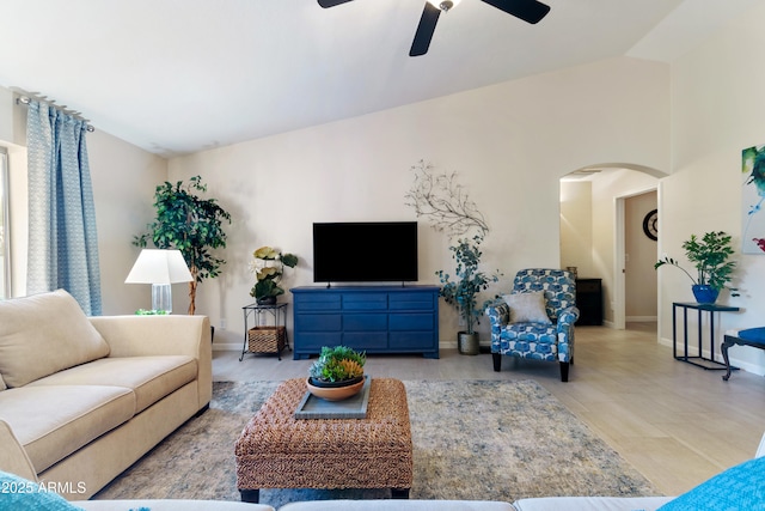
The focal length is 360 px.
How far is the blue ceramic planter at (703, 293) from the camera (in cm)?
346.1
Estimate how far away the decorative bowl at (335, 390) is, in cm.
168.3
